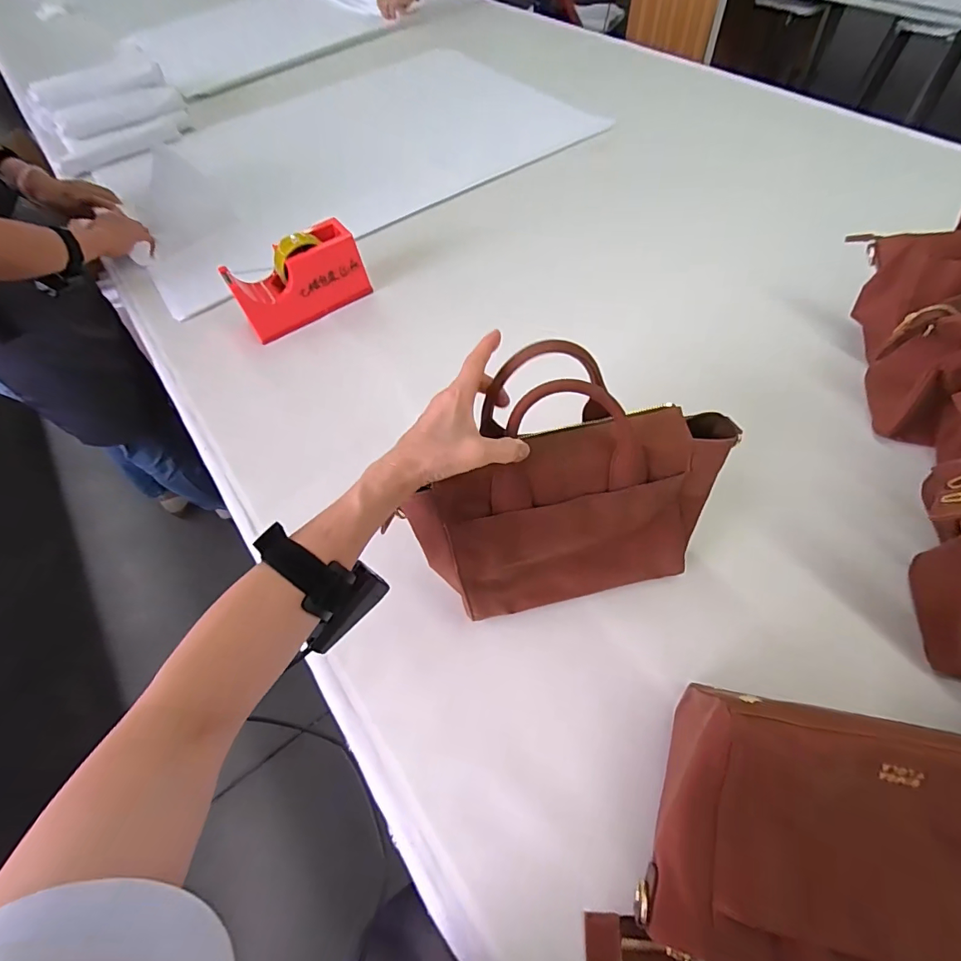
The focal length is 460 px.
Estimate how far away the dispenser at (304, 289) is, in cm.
75.2
